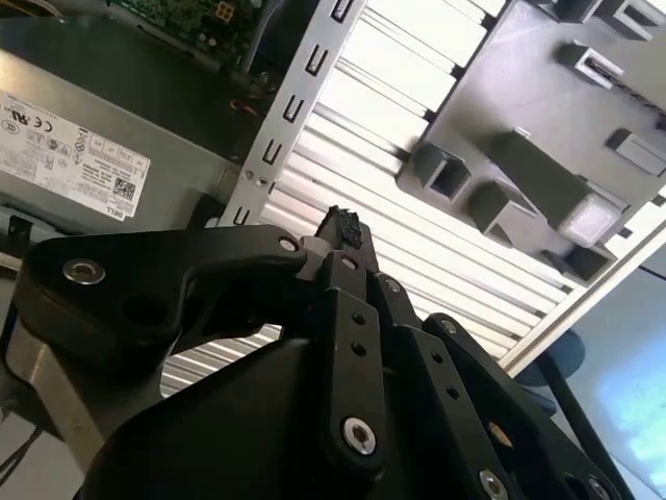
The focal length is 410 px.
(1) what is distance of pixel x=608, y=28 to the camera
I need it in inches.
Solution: 12in
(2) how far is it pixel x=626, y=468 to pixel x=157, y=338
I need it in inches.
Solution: 107in
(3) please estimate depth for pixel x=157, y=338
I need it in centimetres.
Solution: 7cm
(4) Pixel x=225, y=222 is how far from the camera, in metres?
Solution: 0.21m
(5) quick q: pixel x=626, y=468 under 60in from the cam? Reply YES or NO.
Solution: NO
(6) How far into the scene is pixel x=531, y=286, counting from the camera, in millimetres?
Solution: 440mm
